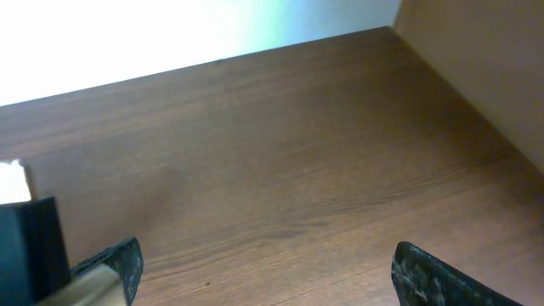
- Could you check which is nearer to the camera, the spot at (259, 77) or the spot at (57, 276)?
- The spot at (57, 276)
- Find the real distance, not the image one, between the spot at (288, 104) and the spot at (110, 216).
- Approx. 0.355 metres
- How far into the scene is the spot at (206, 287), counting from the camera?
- Approx. 0.349 metres
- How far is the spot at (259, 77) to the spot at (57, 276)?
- Approx. 0.553 metres
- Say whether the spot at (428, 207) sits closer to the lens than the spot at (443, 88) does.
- Yes
